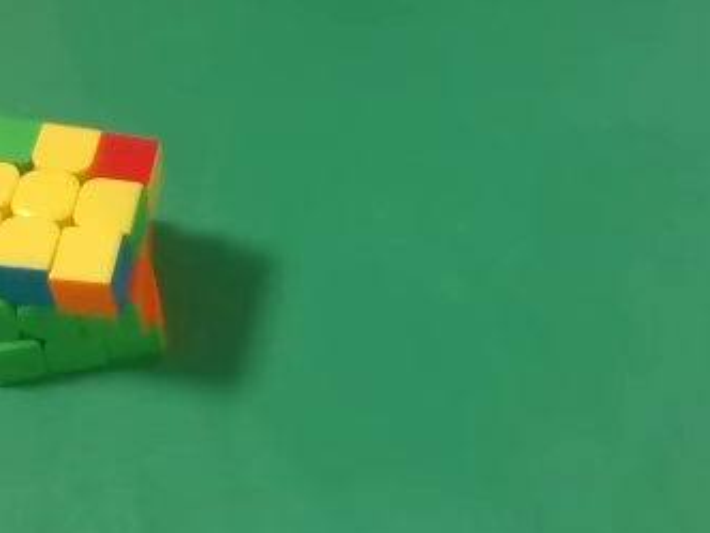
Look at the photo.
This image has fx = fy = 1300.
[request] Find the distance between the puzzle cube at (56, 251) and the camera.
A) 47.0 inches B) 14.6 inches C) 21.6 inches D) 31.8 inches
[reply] B)
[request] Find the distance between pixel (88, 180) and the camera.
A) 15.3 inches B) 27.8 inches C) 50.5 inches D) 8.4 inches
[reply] A)
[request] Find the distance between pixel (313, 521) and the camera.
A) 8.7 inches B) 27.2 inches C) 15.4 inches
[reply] C)
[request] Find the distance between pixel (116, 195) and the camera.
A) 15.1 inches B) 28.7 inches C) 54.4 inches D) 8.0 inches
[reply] A)
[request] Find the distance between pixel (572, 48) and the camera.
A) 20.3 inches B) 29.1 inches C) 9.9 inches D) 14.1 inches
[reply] A)
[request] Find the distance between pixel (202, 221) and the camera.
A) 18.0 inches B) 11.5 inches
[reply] A)
